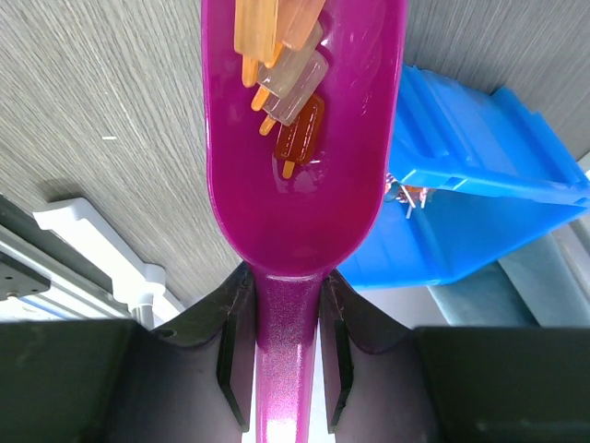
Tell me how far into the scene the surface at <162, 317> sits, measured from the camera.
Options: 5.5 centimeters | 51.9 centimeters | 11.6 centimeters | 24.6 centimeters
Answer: 51.9 centimeters
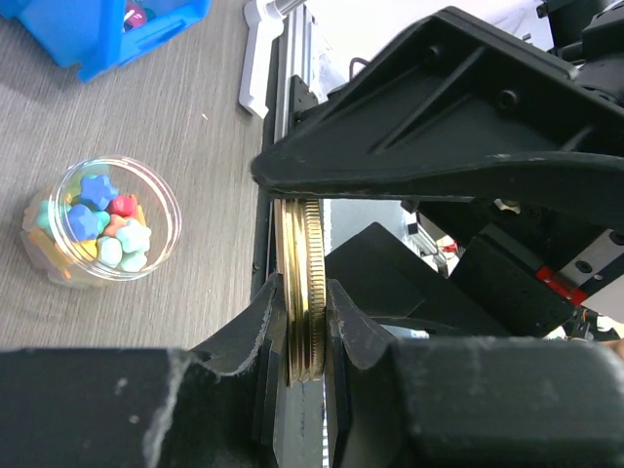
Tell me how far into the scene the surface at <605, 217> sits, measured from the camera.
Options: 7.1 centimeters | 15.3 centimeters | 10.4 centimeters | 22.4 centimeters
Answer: 10.4 centimeters
